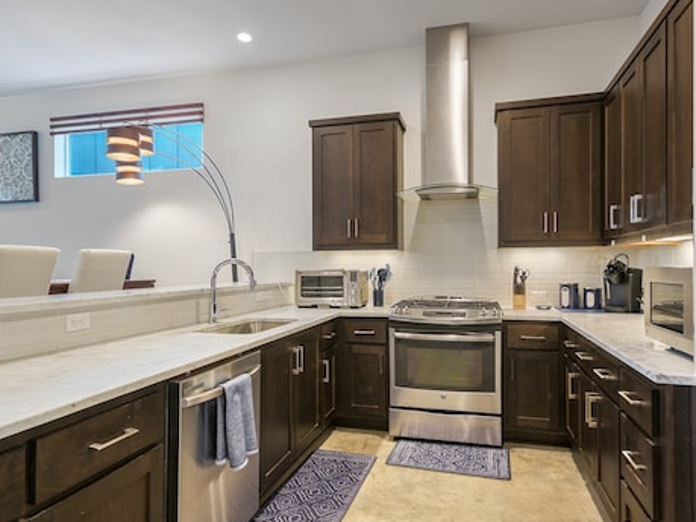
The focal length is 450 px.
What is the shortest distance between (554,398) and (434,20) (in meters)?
3.02

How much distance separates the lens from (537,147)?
3.45 meters

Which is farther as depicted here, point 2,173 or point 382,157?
point 2,173

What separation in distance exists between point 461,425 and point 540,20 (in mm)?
3220

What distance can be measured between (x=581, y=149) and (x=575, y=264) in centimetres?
92

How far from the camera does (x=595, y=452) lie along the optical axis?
2.32 meters

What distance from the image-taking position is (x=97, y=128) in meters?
4.93

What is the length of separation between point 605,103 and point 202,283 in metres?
3.89

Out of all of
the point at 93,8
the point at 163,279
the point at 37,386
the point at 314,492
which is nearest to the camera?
the point at 37,386

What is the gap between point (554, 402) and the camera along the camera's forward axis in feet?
10.2

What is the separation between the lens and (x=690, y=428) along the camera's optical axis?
4.95 feet

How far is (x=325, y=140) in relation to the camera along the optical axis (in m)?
3.86

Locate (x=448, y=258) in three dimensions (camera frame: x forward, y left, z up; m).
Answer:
(3.94, -0.87, 0.02)

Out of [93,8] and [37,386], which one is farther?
[93,8]

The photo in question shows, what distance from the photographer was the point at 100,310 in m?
2.05

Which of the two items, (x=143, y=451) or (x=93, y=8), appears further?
(x=93, y=8)

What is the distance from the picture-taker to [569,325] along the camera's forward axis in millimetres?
2839

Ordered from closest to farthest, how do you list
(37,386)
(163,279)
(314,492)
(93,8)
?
(37,386)
(314,492)
(93,8)
(163,279)

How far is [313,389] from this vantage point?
2.93 meters

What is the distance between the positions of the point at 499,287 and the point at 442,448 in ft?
4.70

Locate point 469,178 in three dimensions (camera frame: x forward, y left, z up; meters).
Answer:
(3.82, -1.02, 0.70)

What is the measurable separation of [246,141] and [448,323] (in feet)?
9.05

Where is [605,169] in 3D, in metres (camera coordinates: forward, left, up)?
(3.21, -1.82, 0.65)
